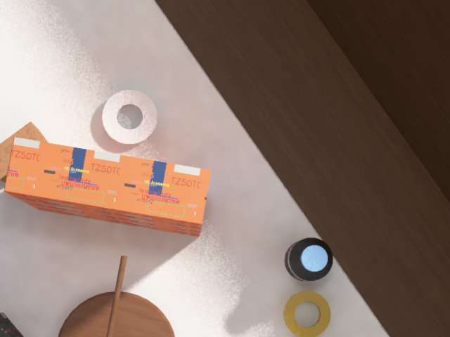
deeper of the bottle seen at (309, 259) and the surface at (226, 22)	The surface at (226, 22).
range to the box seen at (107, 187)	1.21 meters.
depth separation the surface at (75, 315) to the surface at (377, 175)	0.85 meters.
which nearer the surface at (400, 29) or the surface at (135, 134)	The surface at (135, 134).
